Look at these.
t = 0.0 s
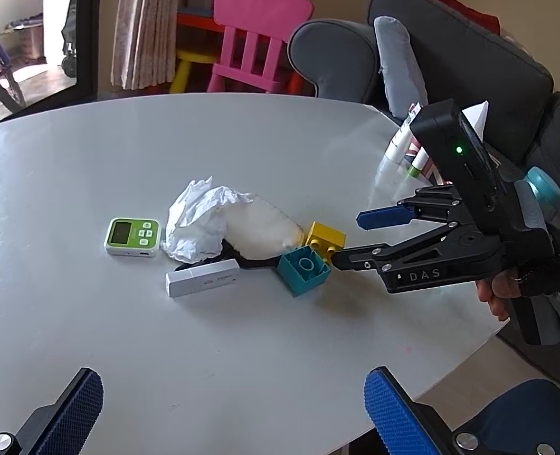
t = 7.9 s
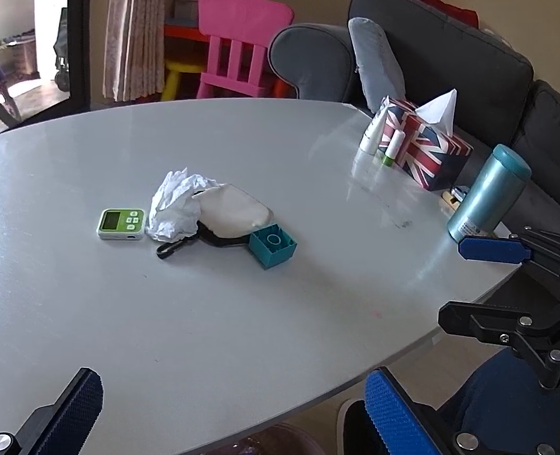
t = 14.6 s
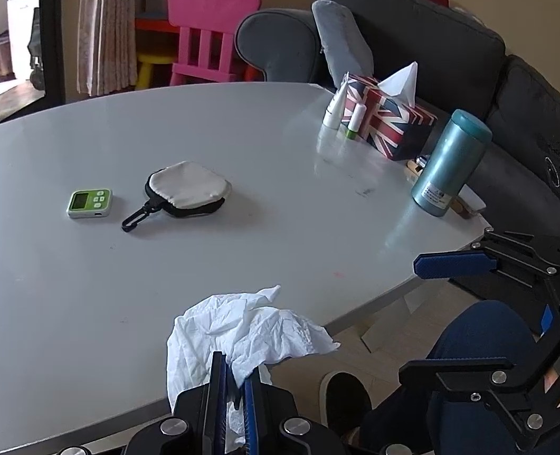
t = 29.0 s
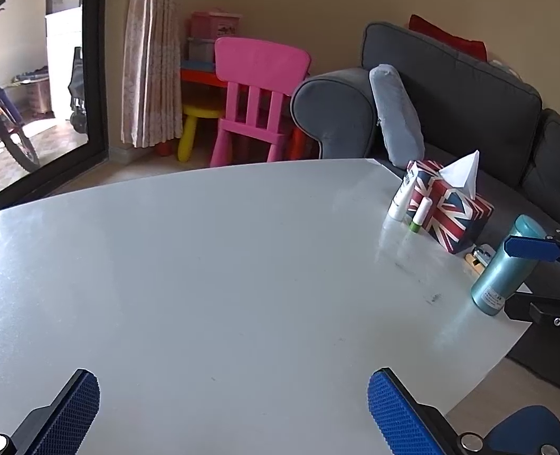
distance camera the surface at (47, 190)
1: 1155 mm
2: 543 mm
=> 1
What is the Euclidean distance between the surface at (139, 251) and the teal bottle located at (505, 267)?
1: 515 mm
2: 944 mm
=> 1
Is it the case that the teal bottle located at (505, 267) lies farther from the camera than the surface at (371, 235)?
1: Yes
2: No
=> 2
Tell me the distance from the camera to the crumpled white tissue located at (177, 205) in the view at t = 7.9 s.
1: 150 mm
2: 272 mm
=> 2
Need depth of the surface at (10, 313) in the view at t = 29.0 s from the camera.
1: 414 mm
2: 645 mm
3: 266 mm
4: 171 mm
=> 3
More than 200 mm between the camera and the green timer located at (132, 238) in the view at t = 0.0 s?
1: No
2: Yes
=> 2
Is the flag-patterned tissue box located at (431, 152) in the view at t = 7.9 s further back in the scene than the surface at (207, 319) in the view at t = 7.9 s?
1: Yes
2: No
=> 1
